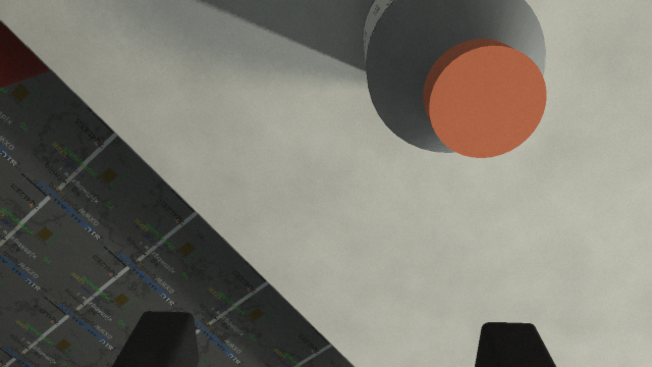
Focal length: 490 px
Centering the tool tip on the bottle calls for a sideways translation of 3.2 cm right.
Seen from the camera, the bottle lies at a depth of 12.5 cm.
